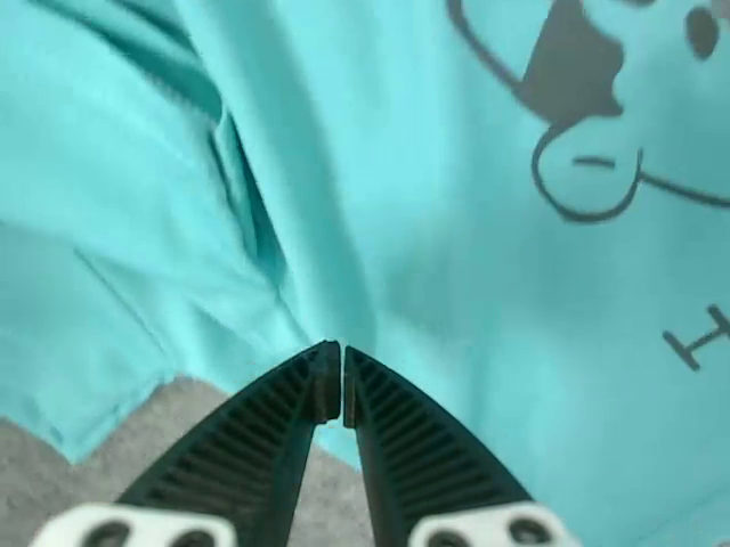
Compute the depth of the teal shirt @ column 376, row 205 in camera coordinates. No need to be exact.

137mm

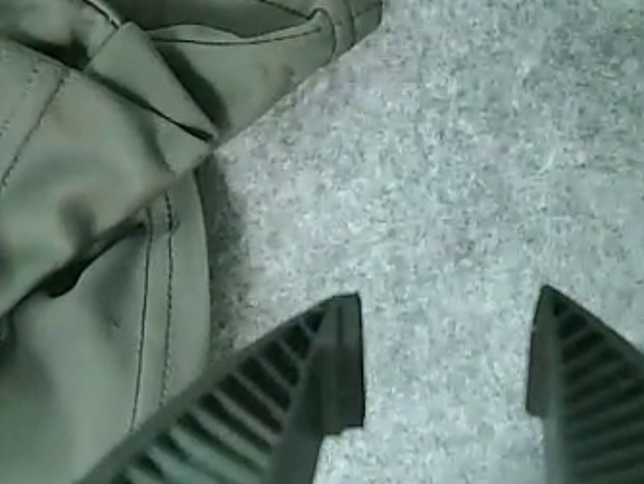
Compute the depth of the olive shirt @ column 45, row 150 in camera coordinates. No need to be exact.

219mm

